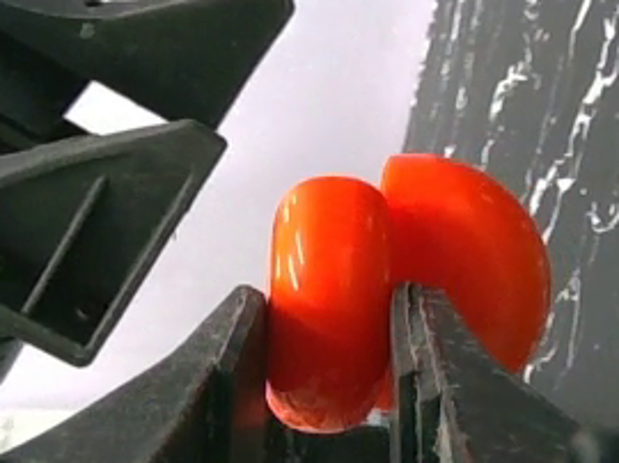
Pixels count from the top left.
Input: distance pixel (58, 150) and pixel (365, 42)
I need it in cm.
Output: approximately 56.2 centimeters
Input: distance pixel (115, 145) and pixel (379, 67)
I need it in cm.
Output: approximately 57.0 centimeters
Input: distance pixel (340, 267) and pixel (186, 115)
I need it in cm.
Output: approximately 21.6 centimeters
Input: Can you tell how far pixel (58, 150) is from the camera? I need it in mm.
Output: approximately 254 millimeters
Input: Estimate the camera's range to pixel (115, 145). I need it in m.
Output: approximately 0.248 meters
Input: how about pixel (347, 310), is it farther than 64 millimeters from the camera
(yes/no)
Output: yes
